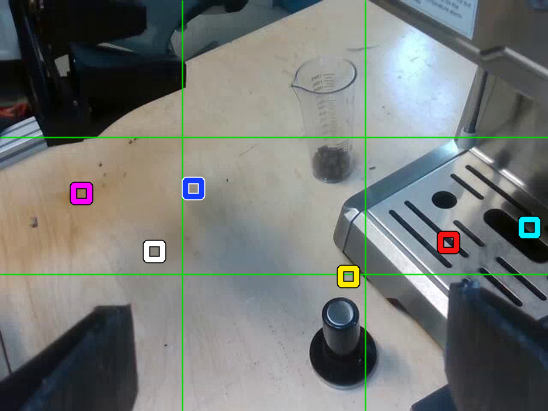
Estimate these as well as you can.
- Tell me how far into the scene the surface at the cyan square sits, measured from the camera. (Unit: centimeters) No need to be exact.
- around 39 cm
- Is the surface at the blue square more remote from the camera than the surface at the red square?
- yep
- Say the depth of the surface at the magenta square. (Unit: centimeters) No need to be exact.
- around 55 cm
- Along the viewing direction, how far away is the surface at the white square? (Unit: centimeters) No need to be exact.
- around 49 cm
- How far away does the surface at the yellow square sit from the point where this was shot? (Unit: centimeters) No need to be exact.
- around 44 cm
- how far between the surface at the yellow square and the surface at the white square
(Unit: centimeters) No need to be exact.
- around 18 cm
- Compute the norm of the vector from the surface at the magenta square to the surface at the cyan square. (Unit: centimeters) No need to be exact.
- around 42 cm
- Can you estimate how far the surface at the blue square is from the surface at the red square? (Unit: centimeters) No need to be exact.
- around 26 cm
